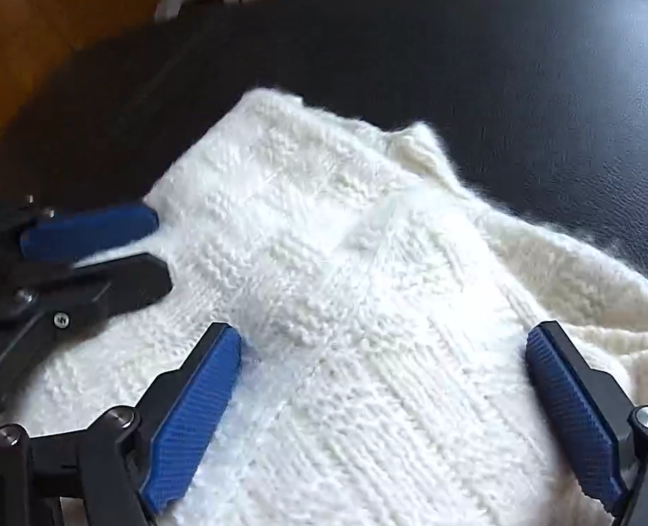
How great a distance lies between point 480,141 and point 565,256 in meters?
0.093

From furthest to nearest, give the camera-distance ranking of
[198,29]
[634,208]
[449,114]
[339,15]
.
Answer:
[198,29] > [339,15] > [449,114] > [634,208]

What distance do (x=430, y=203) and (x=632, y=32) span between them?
0.191 metres

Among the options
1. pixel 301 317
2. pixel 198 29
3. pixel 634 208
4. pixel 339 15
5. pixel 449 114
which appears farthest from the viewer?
pixel 198 29

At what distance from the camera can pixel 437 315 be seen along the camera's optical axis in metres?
0.118

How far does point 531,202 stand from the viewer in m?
0.169

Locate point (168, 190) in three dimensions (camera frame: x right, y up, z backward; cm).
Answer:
(-6.5, 2.9, -17.2)

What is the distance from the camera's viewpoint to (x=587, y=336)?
11.4 cm

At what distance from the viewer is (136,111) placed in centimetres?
42.5

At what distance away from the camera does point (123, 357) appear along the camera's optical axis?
0.128 m

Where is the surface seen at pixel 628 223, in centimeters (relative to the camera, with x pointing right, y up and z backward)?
(12.2, 1.3, -14.3)

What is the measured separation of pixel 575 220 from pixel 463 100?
0.099 meters

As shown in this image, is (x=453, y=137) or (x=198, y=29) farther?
(x=198, y=29)

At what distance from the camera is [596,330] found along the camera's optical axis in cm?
11.4

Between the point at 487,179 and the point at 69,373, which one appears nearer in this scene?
the point at 69,373

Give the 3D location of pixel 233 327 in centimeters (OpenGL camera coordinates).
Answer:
(-2.5, -1.8, -11.9)

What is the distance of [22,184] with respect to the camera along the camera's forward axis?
1.748 feet

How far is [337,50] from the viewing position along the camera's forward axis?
0.300 meters

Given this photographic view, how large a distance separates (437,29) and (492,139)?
0.399 ft

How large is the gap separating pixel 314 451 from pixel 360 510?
1.9 cm

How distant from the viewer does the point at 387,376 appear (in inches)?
4.24

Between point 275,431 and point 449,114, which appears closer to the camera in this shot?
point 275,431
